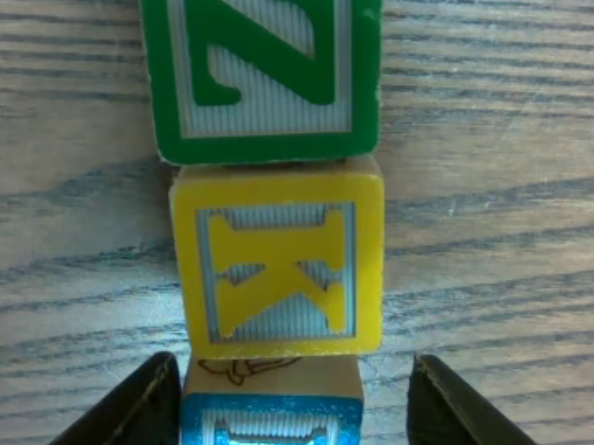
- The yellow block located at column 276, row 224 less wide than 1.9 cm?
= No.
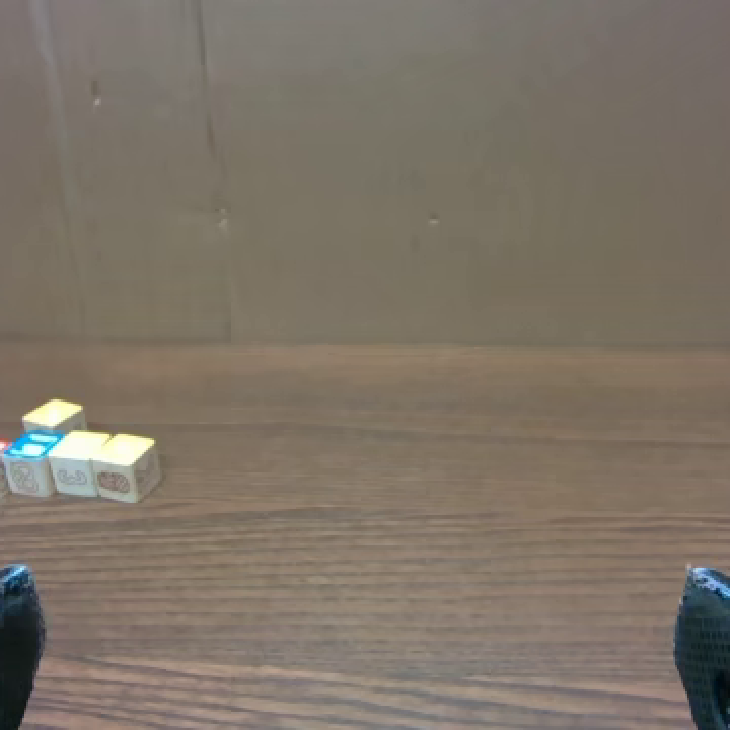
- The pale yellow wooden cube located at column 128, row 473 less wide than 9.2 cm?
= Yes.
